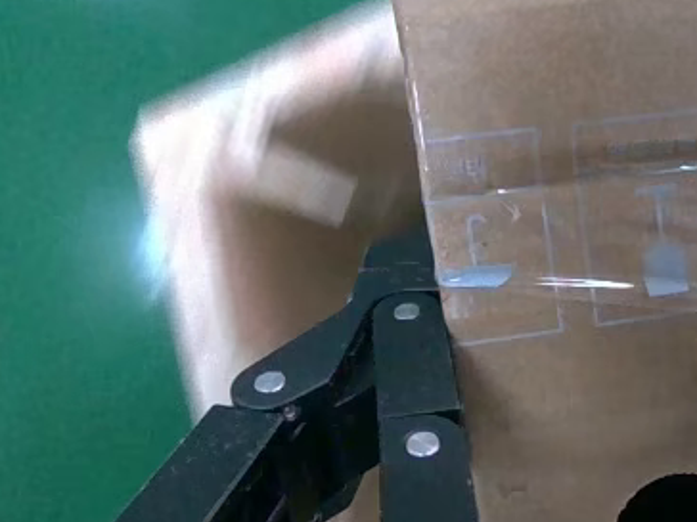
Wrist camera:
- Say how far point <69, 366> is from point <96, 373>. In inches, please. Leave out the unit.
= 1.0
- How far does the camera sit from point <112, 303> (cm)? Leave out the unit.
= 75.5
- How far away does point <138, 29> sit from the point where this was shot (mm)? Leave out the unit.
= 764
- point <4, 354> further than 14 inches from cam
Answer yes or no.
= Yes.
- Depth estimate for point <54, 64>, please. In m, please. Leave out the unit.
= 0.793
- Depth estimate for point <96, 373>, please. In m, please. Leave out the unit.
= 0.757
